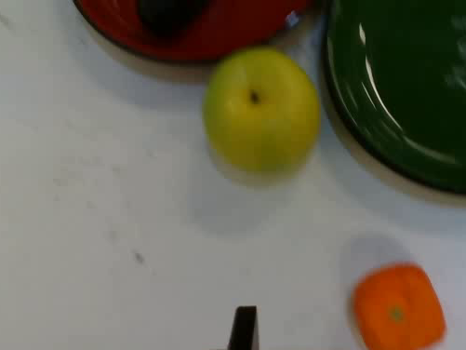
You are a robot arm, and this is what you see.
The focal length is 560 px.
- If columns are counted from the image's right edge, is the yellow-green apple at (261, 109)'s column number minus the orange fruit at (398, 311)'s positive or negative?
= positive
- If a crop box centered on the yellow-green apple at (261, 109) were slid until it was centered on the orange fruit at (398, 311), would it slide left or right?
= right
